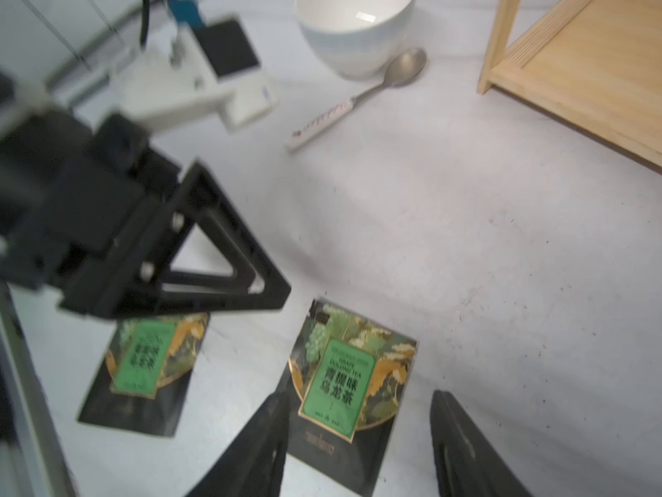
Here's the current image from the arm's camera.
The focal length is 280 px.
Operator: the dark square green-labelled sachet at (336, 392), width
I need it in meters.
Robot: 0.037 meters
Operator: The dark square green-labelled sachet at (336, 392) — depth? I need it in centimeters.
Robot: 18.4 centimeters
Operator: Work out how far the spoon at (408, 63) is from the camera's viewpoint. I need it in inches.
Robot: 11.9 inches
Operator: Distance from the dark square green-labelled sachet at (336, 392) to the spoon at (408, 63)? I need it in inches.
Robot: 12.1 inches
